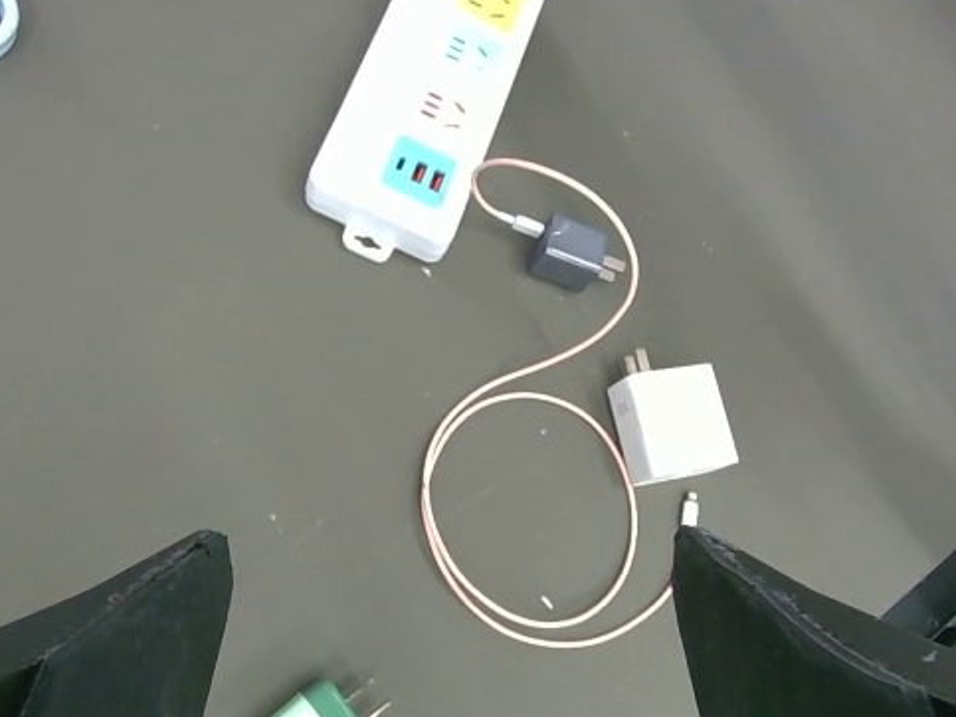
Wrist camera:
Question: In the robot's view, is the white charger wider than 5 inches? Reply YES or NO.
Answer: NO

Question: In the photo, compared with the white charger, is the small dark adapter down or up?
Answer: Up

